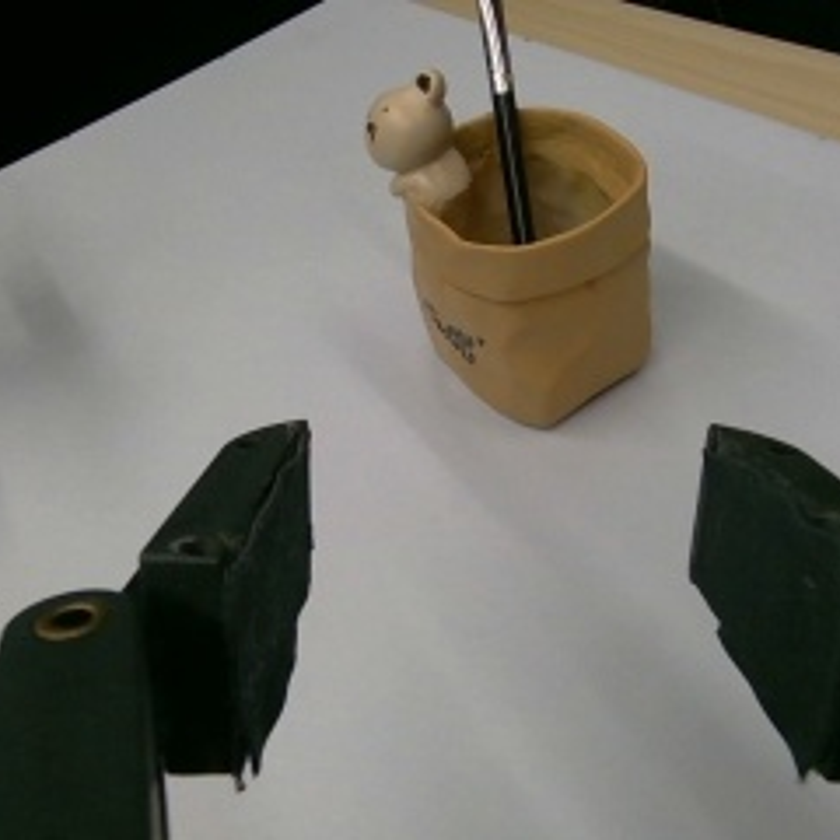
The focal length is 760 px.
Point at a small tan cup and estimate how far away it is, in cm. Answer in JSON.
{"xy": [537, 309], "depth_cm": 21.9}
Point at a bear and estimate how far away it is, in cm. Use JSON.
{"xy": [407, 131], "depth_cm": 22.0}
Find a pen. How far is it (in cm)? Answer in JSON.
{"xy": [495, 43], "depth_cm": 23.8}
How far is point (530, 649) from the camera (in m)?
0.211
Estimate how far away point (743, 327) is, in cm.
26.9
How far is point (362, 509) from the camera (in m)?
0.257
